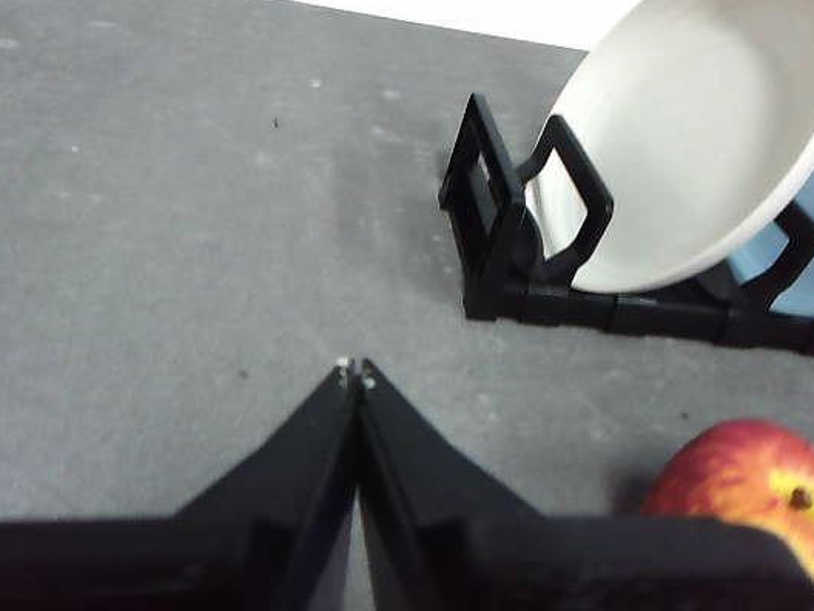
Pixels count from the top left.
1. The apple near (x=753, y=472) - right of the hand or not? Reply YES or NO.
YES.
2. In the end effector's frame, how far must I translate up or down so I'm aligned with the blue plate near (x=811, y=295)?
Down: 9.7 cm.
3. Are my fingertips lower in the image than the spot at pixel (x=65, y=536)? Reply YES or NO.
NO.
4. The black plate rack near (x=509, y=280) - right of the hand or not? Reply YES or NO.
YES.
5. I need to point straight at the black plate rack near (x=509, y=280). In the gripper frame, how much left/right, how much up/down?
Right: 8.5 cm, down: 8.4 cm.
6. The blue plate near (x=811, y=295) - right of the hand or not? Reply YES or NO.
YES.
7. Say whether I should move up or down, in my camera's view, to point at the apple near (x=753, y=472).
down
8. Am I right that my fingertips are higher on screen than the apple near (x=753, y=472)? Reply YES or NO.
YES.
